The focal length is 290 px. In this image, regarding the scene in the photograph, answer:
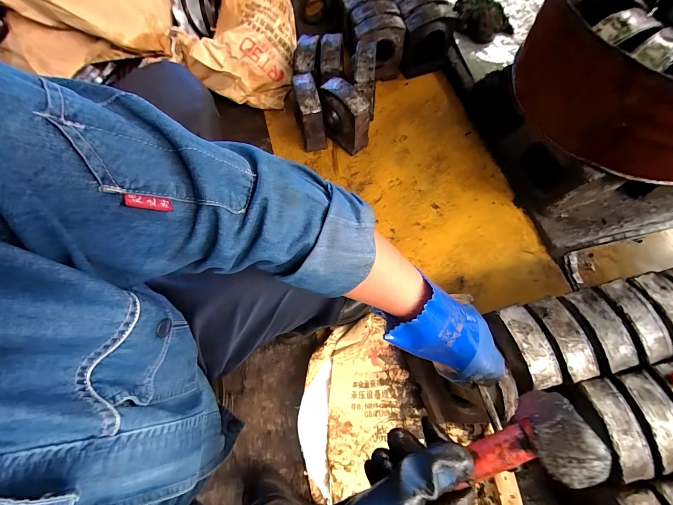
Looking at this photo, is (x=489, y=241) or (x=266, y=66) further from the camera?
(x=266, y=66)

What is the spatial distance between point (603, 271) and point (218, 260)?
0.954m

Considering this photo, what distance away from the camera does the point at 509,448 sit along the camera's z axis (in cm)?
24.1

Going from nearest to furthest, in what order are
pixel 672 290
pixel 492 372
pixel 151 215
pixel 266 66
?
1. pixel 151 215
2. pixel 492 372
3. pixel 672 290
4. pixel 266 66

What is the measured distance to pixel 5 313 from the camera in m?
0.148

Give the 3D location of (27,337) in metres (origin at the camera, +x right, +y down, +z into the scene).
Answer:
(-0.162, 0.045, 0.153)

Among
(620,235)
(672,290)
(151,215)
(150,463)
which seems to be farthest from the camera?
(620,235)

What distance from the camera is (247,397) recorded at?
72.3 centimetres

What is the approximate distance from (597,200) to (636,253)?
6.41 inches

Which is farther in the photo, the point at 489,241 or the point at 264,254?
the point at 489,241

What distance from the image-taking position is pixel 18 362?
16.5 centimetres

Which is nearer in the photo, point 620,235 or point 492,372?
point 492,372

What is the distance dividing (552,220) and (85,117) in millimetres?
949

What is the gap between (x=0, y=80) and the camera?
0.132 m

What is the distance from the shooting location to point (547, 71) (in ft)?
1.974

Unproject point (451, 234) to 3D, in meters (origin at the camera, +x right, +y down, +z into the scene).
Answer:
(0.332, -0.051, 0.841)

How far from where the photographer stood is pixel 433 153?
0.945 m

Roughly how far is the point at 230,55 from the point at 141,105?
110.3cm

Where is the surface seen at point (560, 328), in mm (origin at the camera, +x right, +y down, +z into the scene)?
(425, 145, 555)

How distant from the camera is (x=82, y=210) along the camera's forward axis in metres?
0.154

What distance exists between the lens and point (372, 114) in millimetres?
1024

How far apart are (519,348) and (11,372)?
66.2 centimetres

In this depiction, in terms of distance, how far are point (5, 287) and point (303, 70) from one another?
3.385ft
